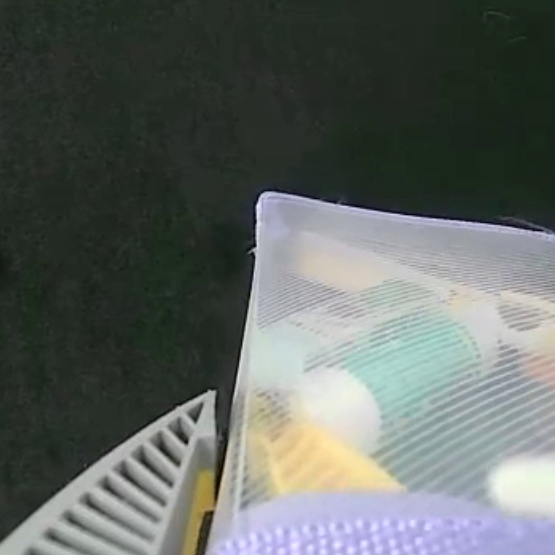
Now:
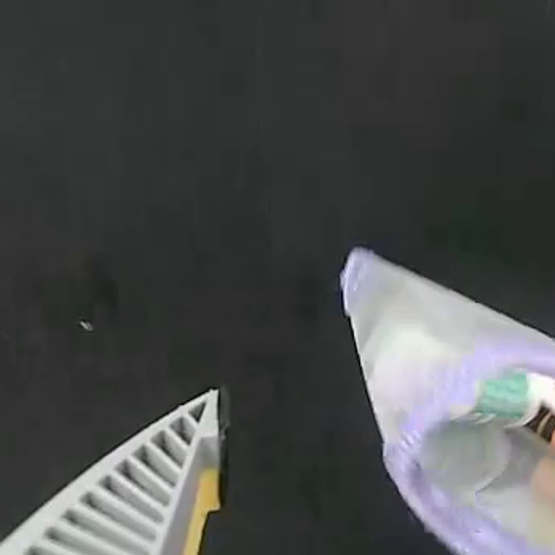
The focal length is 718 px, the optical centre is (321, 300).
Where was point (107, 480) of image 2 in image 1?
on the gripper
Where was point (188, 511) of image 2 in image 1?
on the gripper
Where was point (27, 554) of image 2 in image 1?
on the gripper
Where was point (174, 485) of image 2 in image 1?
on the gripper
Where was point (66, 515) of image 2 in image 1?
on the gripper
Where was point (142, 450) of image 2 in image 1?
on the gripper
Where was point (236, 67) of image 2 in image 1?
out of view
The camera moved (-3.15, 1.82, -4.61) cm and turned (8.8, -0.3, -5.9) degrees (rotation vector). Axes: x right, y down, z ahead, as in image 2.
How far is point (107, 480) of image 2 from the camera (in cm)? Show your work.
Match in image 1: it moves with the camera, so can't triangulate
Depth by eye ≈ 11.0 cm
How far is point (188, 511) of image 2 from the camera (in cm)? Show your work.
Match in image 1: it moves with the camera, so can't triangulate
Depth by eye ≈ 11.2 cm
